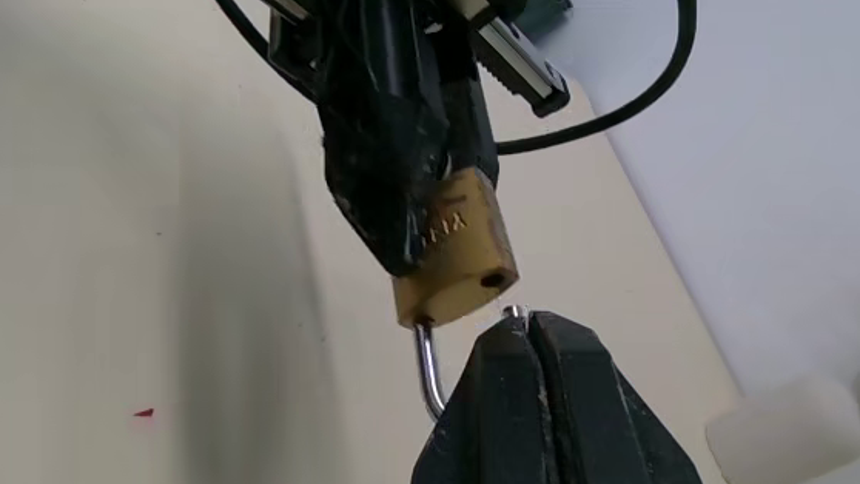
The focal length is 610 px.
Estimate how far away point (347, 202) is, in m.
0.117
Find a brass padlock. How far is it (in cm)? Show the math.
Pixel: (466, 270)
Edges: (431, 202), (463, 314)
Apparent span = sqrt((463 - 431)^2 + (314 - 202)^2) = 116 px
Physical span: about 2.2 cm
Depth = focal length * physical span / apparent span = 610 * 2.2 / 116 = 11.6 cm
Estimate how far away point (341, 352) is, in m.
0.271
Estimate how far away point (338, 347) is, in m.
0.271
